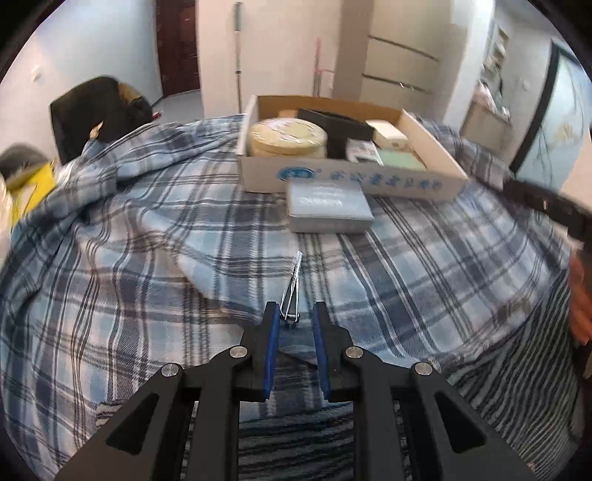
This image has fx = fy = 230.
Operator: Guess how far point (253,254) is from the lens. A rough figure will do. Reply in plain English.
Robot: 16 centimeters, roughly.
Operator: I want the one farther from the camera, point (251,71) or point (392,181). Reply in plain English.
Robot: My answer is point (251,71).
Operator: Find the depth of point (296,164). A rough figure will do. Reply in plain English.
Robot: The camera is 17 centimeters from point (296,164).
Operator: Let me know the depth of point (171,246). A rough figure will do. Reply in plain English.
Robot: I'd say 14 centimeters.
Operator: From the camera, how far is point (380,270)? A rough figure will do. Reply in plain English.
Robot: Estimated at 16 centimeters.
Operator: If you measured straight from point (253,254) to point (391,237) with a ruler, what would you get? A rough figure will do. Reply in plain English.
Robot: approx 11 centimeters
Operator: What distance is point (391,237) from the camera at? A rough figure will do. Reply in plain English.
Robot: 18 centimeters.
